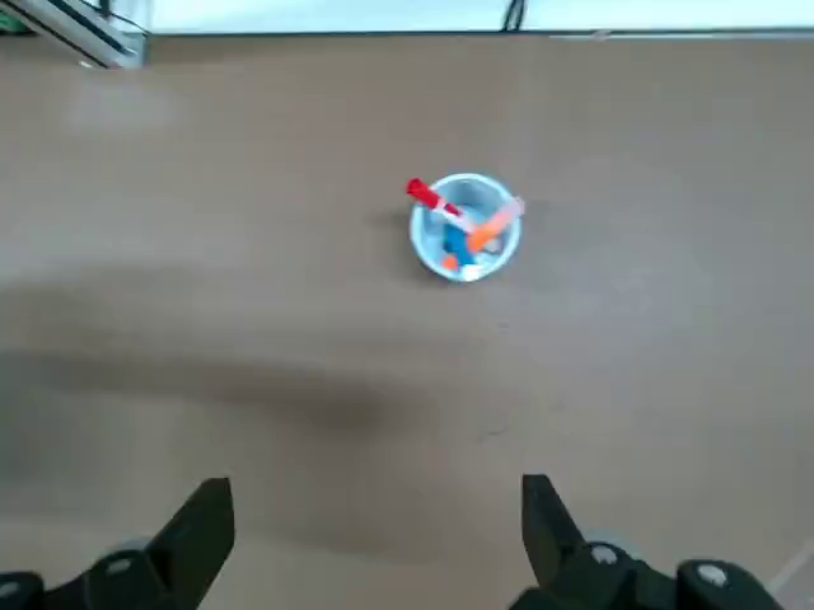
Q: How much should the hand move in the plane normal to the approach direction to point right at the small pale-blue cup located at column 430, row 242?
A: 27mm to the right / 79mm up.
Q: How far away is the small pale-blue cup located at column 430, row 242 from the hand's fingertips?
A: Roughly 318mm.
